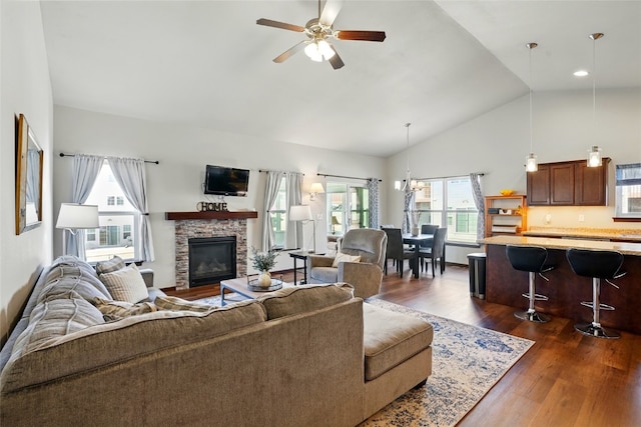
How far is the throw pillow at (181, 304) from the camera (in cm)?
174.6
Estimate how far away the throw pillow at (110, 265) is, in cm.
307.1
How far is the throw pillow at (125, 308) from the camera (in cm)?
171.9
